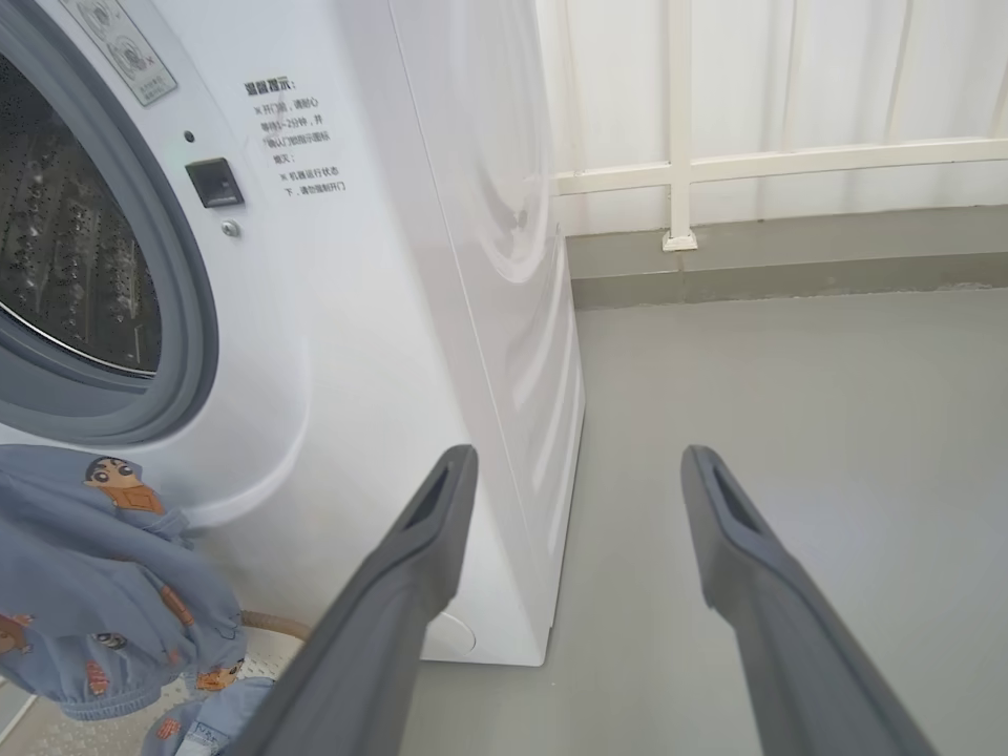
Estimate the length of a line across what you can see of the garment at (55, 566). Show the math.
True size: about 14.6 cm
Edges: (20, 686), (88, 454)
Apparent size = sqrt((88 - 20)^2 + (686 - 454)^2) = 242 px
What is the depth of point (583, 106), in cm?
93.5
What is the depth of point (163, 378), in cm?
32.3
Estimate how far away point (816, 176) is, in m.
1.017
